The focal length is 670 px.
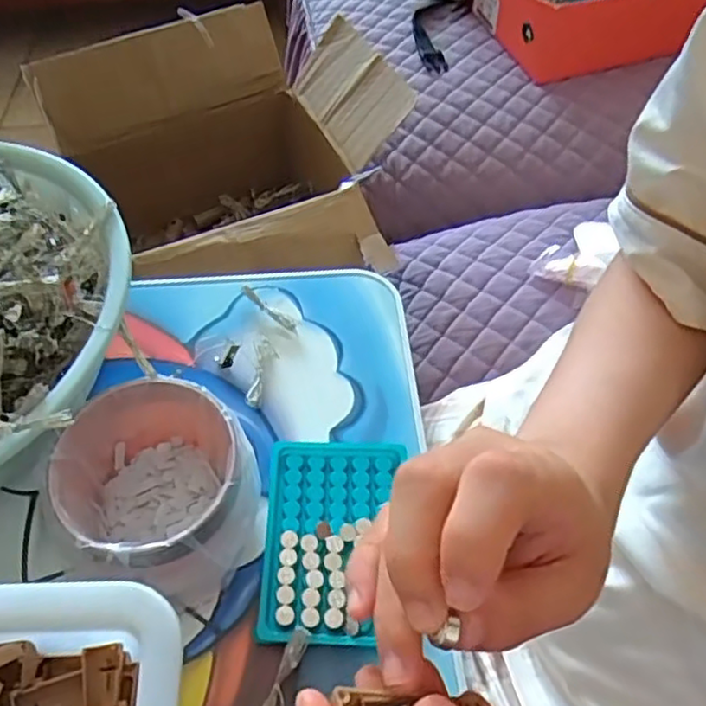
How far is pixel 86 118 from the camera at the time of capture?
26.51 inches

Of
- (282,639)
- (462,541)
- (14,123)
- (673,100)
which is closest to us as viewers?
(462,541)

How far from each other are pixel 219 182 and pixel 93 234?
0.354 metres

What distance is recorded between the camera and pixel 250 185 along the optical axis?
0.816 meters

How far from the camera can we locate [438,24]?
2.863 ft

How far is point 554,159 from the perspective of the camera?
2.538ft

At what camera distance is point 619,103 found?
80.1 centimetres

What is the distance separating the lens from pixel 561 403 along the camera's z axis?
1.013 ft

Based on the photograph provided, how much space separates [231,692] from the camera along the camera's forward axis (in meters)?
0.405

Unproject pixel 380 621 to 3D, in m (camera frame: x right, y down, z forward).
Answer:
(0.007, 0.080, 0.206)

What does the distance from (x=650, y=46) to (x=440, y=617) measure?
0.823 metres

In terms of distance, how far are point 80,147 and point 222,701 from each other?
1.846ft

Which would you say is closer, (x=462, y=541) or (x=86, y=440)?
(x=462, y=541)

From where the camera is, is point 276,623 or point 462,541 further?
point 276,623

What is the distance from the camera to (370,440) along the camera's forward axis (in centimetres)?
49.2

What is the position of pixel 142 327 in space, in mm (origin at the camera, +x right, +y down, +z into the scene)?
(-177, -22, 547)

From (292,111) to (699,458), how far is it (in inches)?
22.99

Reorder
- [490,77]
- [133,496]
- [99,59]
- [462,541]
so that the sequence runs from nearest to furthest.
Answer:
[462,541] < [133,496] < [99,59] < [490,77]

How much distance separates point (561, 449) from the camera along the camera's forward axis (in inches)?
11.09

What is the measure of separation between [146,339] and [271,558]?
0.695 feet

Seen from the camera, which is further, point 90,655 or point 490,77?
point 490,77

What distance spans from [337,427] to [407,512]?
1.021 ft

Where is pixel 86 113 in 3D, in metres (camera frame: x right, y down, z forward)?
(-0.279, -0.250, 0.668)
